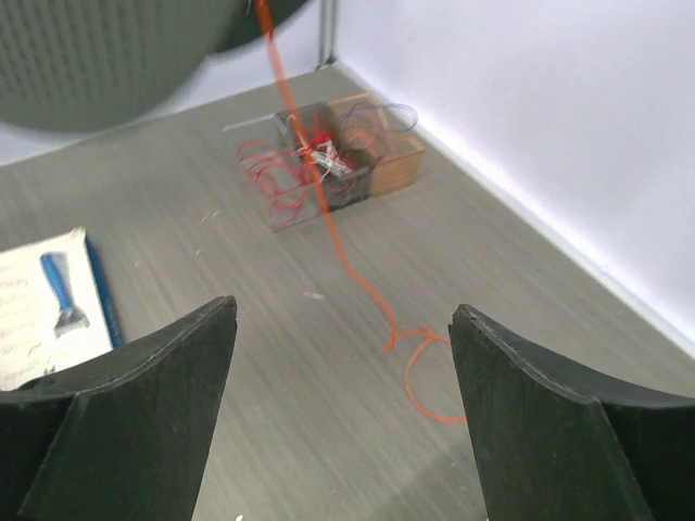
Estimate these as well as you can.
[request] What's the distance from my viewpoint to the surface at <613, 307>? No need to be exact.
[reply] roughly 21 inches
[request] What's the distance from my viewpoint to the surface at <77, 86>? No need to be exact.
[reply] roughly 4 inches
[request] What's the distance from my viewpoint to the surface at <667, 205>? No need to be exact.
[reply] roughly 19 inches
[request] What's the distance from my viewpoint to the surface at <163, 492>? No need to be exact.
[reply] roughly 4 inches
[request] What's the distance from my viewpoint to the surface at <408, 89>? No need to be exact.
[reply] roughly 30 inches
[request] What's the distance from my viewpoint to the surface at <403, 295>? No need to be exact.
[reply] roughly 21 inches
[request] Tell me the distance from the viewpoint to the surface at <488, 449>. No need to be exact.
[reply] roughly 4 inches
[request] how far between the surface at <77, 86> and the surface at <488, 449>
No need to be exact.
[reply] roughly 6 inches
